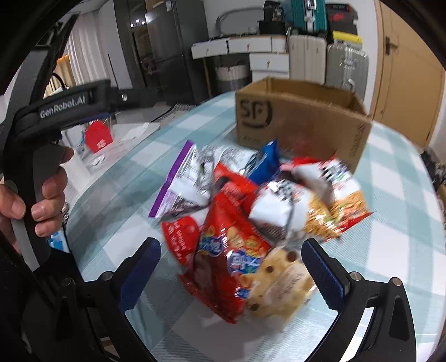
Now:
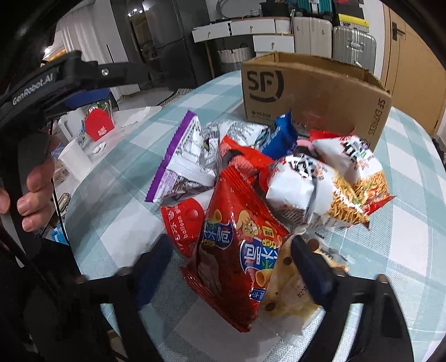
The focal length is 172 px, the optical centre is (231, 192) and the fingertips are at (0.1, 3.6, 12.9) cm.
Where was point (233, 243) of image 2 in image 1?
[223, 252]
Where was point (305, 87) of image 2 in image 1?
[292, 115]
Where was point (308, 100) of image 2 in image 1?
[294, 128]
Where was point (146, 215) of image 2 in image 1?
[147, 229]
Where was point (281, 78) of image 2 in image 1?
[270, 108]
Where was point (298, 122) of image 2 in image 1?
[285, 146]
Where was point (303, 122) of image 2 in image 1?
[289, 147]
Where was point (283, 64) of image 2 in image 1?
[273, 94]
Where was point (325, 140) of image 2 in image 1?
[305, 165]
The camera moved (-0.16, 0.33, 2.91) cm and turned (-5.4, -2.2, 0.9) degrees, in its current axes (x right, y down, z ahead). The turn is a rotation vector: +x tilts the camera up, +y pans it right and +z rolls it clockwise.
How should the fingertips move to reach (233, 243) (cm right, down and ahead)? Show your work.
Same point in image 1: (223, 252)
Lens distortion: small
Corrected for the turn = (223, 252) rotated by (5.4, 2.2, -0.9) degrees = (231, 234)
Shift in y = 234 - 243 = -9 px, too small to triangulate
Depth by eye ≈ 9.3 cm
Right of the camera = (x - centre x) × depth / focal length = (233 - 231) × 9.3 / 172 = 0.1 cm
Down from the camera = (y - centre y) × depth / focal length = (243 - 192) × 9.3 / 172 = 2.8 cm
Offset = (right, down, depth) - fingertips = (0.1, 2.8, 9.3) - (0.1, 3.6, 12.9) = (0.0, -0.8, -3.6) cm
Would the fingertips close on that exact spot? maybe
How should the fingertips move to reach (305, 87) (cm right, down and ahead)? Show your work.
Same point in image 1: (292, 115)
Lens distortion: too large to triangulate
Depth by eye ≈ 17.2 cm
Right of the camera ≈ 9.5 cm
Down from the camera ≈ -13.4 cm
Offset = (right, down, depth) - fingertips = (9.5, -13.4, 17.2) - (0.1, 3.6, 12.9) = (9.4, -17.0, 4.3) cm
Would the fingertips close on that exact spot? no
